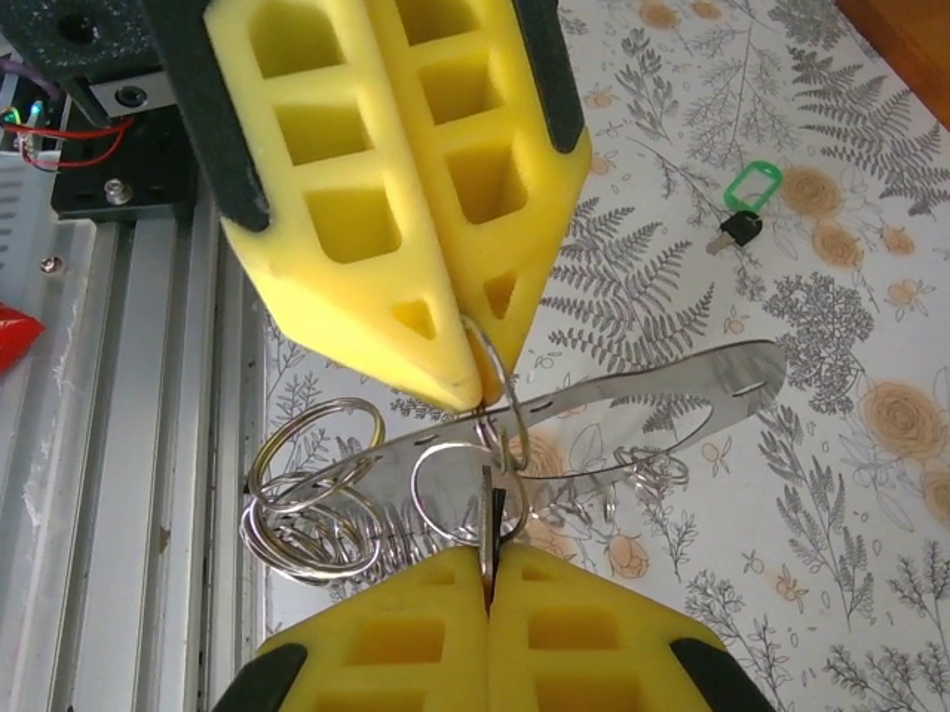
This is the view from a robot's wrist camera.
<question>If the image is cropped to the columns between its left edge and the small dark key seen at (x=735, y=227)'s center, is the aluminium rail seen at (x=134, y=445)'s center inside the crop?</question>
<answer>Yes</answer>
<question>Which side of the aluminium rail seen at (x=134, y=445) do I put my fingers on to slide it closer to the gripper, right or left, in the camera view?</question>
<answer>Left</answer>
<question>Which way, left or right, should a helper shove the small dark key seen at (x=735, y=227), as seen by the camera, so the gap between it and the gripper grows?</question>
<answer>Right</answer>
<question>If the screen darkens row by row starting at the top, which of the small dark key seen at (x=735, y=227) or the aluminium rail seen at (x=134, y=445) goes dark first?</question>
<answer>The small dark key</answer>
